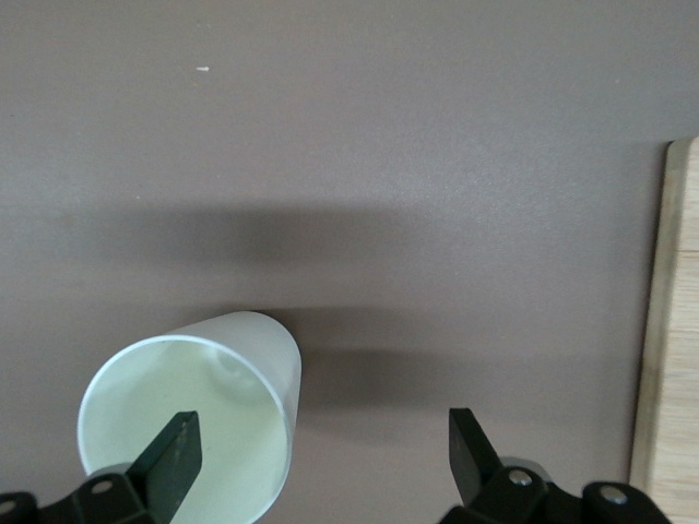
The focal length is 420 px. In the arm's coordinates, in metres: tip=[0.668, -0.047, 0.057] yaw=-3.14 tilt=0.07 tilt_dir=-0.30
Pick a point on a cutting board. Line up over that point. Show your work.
Cutting board: at (666, 437)
Where the gripper would land: (337, 366)
Offset right in the image ≈ 0.161 m
Offset up in the image ≈ -0.029 m
Image right, in the arm's axes = (cos(yaw), sin(yaw)) = (cos(-3.14), sin(-3.14)) = (-1.000, -0.002)
Image up, in the arm's axes = (-sin(yaw), cos(yaw)) = (0.002, -1.000)
Move = offset right × image right + offset up × image up = 0.161 × (-1.000, -0.002) + (-0.029) × (0.002, -1.000) = (-0.161, 0.029) m
Goal = tip + move = (0.668, -0.047) + (-0.161, 0.029) = (0.507, -0.018) m
Length of the move = √((-0.161)² + 0.029²) = 0.164 m
Lined up before the move (within 0.02 m)? 0.164 ≥ 0.02, so no
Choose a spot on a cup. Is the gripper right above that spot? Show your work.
Cup: at (229, 368)
Where the gripper would land: (337, 366)
Offset right in the image ≈ -0.057 m
Offset up in the image ≈ -0.001 m
Image right, in the arm's axes = (cos(yaw), sin(yaw)) = (cos(-3.14), sin(-3.14)) = (-1.000, -0.002)
Image up, in the arm's axes = (-sin(yaw), cos(yaw)) = (0.002, -1.000)
Move = offset right × image right + offset up × image up = -0.057 × (-1.000, -0.002) + (-0.001) × (0.002, -1.000) = (0.057, 0.001) m
Goal = tip + move = (0.668, -0.047) + (0.057, 0.001) = (0.725, -0.046) m
Length of the move = √(0.057² + 0.001²) = 0.057 m
Lined up (within 0.02 m)? 0.057 ≥ 0.02, so no
